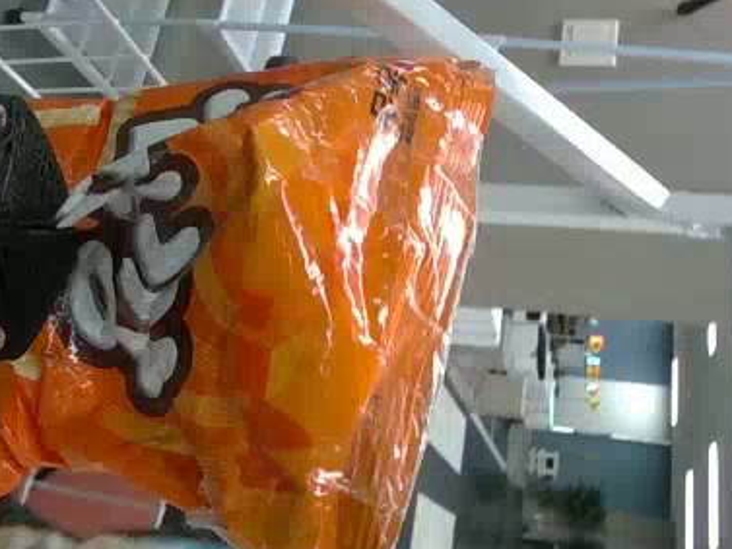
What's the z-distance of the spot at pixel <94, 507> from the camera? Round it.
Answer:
approx. 0.3 metres
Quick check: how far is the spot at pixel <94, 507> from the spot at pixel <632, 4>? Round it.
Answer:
approx. 1.6 metres
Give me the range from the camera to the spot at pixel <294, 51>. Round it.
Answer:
approx. 1.7 metres
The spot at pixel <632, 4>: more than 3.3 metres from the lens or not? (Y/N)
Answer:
N
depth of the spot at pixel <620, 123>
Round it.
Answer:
approx. 1.5 metres
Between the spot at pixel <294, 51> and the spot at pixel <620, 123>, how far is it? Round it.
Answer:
approx. 0.7 metres
